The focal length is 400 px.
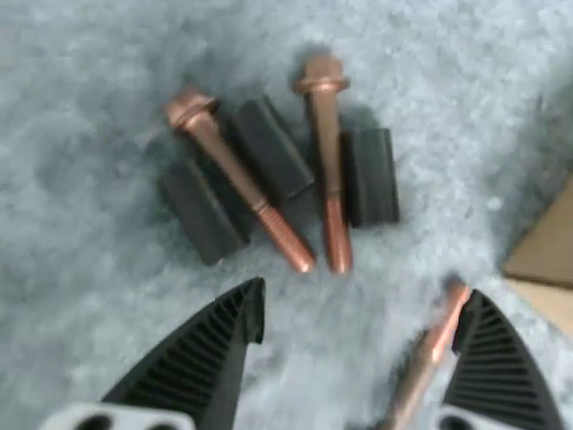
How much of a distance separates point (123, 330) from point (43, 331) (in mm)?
26

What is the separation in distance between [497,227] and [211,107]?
0.374 ft

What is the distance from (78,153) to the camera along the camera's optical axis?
0.459 feet

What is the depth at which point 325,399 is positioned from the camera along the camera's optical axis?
14.4 cm

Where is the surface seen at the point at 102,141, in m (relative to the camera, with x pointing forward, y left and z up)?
(0.141, 0.068, 0.026)

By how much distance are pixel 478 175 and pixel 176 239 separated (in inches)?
4.51

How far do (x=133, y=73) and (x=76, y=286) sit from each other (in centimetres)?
7.7

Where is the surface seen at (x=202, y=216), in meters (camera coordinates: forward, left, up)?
(0.130, 0.031, 0.000)

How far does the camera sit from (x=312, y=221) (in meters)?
0.147

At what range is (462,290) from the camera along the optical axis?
146 millimetres

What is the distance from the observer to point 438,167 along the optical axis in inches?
6.02

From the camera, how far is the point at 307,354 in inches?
5.69

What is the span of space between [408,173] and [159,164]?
0.298 feet

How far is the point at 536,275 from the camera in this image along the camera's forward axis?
0.437 feet

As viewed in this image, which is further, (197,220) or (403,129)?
(403,129)

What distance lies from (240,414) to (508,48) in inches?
6.70

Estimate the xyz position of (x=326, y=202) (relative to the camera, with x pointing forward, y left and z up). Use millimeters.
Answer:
(142, -10, 4)

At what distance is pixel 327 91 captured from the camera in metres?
0.138

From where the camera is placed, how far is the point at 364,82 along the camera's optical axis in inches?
5.98
